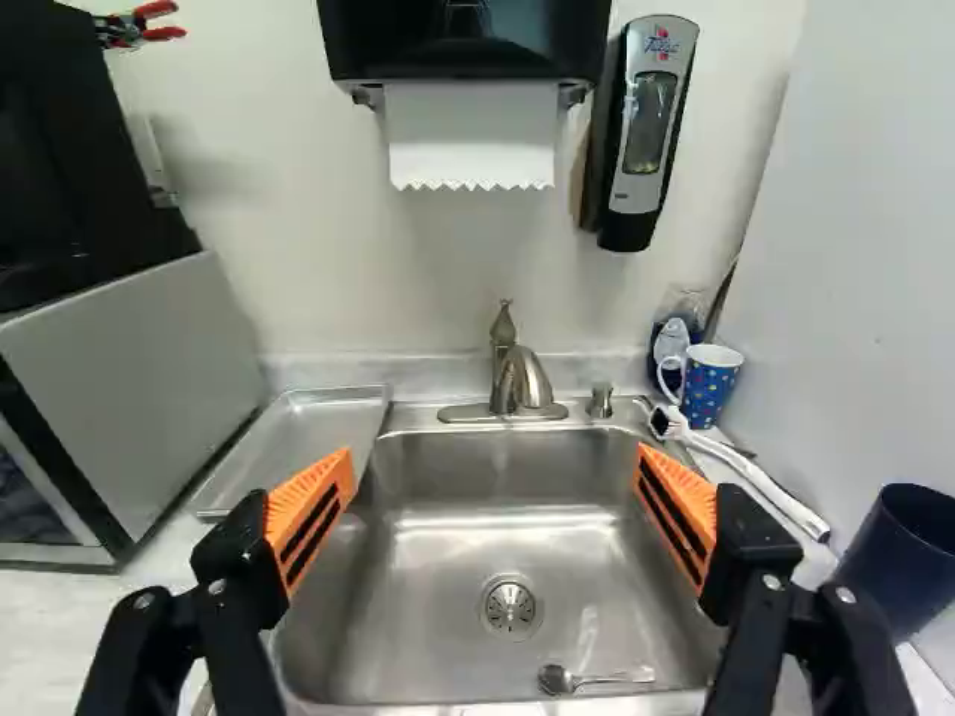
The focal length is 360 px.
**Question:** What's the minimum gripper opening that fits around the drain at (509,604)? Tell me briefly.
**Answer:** About 3.9 in across.

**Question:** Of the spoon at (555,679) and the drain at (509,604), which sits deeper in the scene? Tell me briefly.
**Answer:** The drain is the more distant one.

